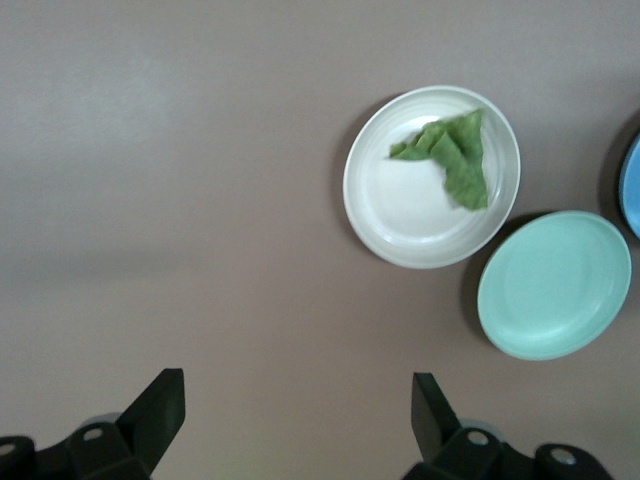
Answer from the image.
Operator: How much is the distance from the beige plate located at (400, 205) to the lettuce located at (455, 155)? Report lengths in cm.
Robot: 8.1cm
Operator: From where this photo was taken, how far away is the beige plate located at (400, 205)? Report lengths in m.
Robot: 0.449m
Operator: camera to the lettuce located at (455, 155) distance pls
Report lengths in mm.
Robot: 410mm
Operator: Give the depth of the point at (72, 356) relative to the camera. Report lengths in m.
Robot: 0.473m
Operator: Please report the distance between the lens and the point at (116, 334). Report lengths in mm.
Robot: 470mm
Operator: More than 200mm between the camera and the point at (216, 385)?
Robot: yes
